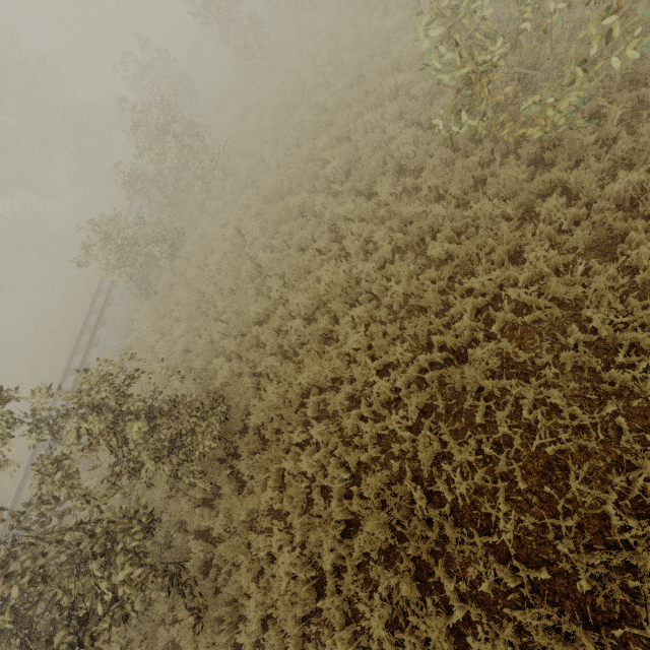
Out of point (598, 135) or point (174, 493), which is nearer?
point (598, 135)

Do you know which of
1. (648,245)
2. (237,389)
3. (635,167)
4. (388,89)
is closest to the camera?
(648,245)

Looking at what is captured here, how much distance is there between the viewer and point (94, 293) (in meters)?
16.1

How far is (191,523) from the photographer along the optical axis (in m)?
7.55

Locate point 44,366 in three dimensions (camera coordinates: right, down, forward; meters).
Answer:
(-15.51, 2.27, 17.95)

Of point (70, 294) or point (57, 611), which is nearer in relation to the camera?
point (57, 611)

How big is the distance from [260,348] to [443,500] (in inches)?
224

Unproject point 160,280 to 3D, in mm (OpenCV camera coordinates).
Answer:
(-7077, -1906, 14023)

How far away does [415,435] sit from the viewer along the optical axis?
5766mm

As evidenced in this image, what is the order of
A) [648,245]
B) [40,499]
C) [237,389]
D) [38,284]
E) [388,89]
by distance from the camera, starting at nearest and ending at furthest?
1. [648,245]
2. [40,499]
3. [237,389]
4. [388,89]
5. [38,284]

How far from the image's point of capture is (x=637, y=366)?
14.3ft

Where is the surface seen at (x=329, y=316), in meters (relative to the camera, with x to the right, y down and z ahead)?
(0.10, -0.20, 7.45)

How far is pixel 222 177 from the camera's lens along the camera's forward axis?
1358cm

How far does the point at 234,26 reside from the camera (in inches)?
605

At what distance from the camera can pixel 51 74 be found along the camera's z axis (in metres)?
23.5

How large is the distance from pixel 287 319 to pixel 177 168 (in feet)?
35.7

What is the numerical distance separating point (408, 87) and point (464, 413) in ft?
29.5

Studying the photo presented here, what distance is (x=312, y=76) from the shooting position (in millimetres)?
13164

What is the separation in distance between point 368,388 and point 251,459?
3.43m

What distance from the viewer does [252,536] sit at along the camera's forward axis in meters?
6.65

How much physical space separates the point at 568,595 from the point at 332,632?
141 inches

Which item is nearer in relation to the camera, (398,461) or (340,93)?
(398,461)
